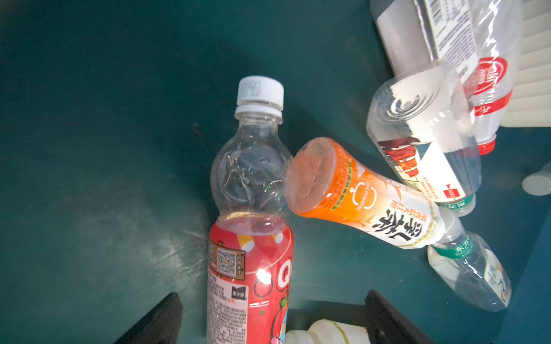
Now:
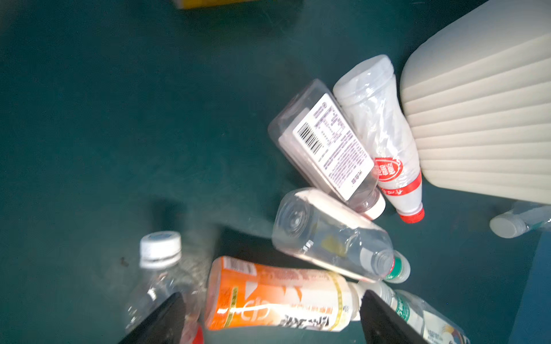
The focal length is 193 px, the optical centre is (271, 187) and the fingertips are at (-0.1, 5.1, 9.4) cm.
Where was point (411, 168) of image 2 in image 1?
[504, 83]
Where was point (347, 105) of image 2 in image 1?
out of view
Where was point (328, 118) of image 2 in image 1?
out of view
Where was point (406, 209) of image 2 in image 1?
[483, 136]
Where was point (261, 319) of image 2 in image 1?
[367, 208]
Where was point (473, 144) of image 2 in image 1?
out of view
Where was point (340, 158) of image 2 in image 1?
[452, 44]
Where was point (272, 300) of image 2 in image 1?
[378, 190]
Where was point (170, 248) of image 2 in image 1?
[276, 92]
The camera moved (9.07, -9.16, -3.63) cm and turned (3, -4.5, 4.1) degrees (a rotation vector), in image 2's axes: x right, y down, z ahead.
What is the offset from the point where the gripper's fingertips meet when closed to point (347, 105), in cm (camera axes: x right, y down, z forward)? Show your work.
Match in image 1: out of view, so can't triangulate
Depth ≈ 18.9 cm
Right of the camera ≈ 7.5 cm
Down from the camera ≈ -7.5 cm
Offset = (right, down, depth) - fingertips = (7.5, -7.5, 18.9) - (-0.1, 5.1, 9.4) = (7.6, -12.6, 9.5) cm
Between the fingers? no
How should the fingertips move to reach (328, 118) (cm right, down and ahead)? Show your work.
Match in image 1: out of view, so can't triangulate
Depth ≈ 18.7 cm
Right of the camera ≈ 5.6 cm
Down from the camera ≈ -6.3 cm
Offset = (right, down, depth) - fingertips = (5.6, -6.3, 18.7) - (-0.1, 5.1, 9.4) = (5.7, -11.4, 9.3) cm
Between the fingers? no
